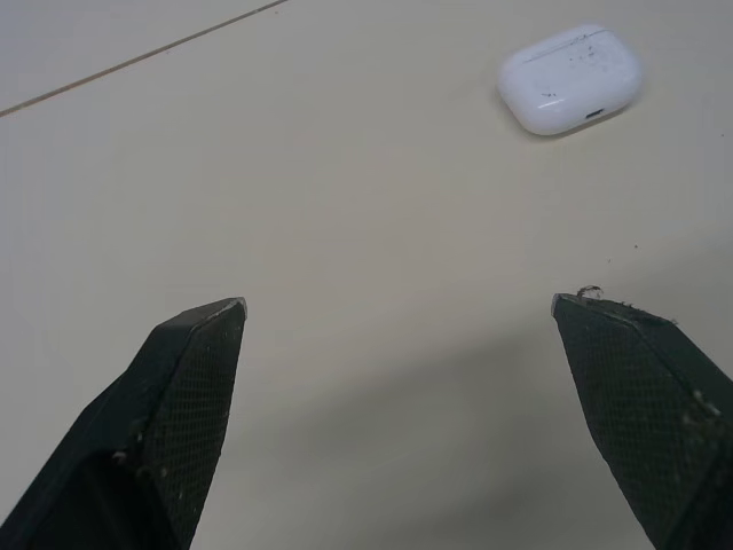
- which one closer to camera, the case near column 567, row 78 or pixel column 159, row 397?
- Pixel column 159, row 397
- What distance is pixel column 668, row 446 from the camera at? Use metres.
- 0.064 m
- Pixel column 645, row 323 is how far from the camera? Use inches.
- 2.9 in
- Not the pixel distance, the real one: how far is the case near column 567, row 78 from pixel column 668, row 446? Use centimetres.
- 15.1 cm
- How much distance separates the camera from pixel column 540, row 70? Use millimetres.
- 177 mm
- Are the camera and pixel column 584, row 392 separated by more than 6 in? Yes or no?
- No
